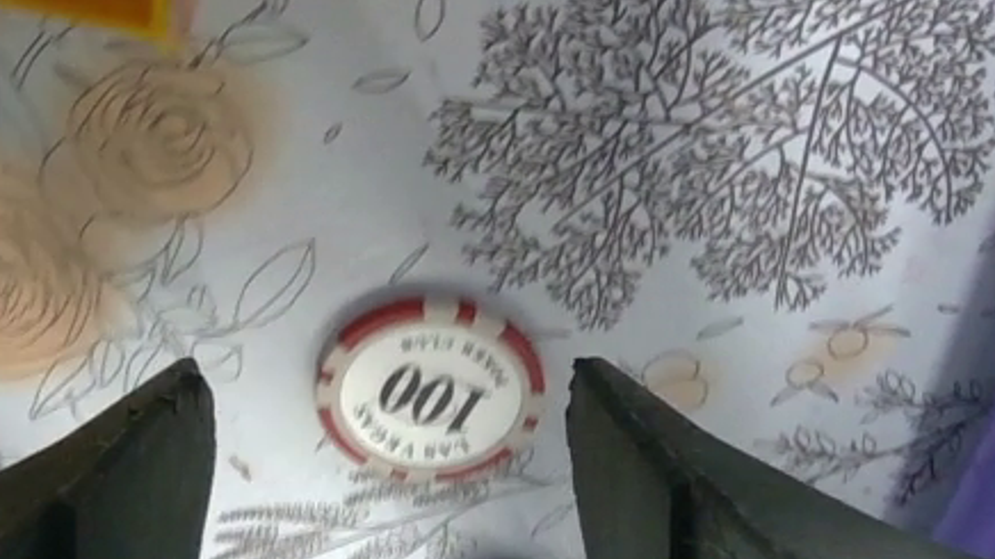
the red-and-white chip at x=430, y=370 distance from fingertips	2.5 centimetres
